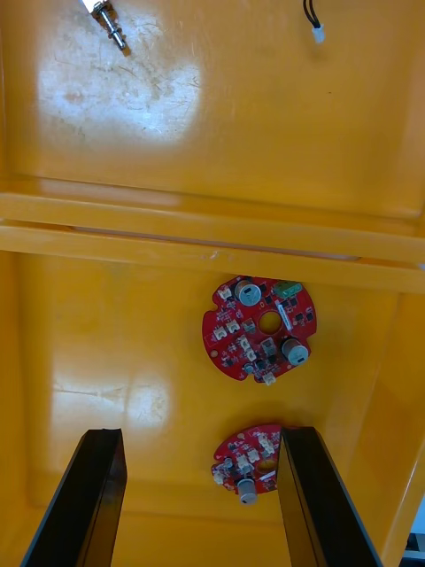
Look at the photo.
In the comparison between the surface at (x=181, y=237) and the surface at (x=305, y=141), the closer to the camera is the surface at (x=181, y=237).
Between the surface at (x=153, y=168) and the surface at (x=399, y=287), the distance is 17.5 cm.
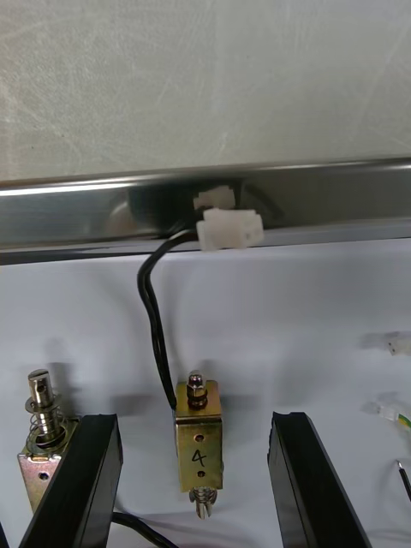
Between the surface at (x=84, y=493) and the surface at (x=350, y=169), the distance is 8.8 cm.
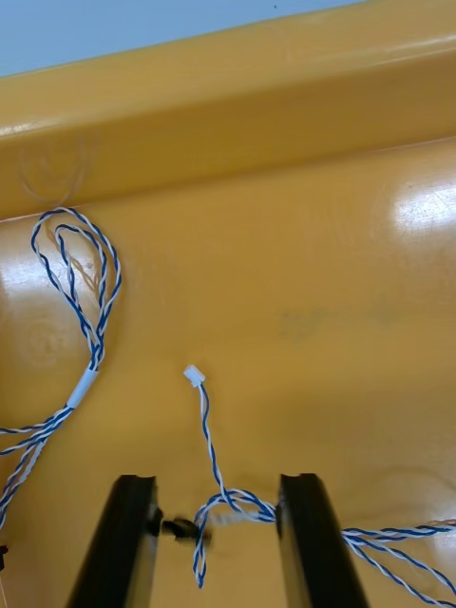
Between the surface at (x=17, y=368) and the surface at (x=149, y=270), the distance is 7.4 cm.
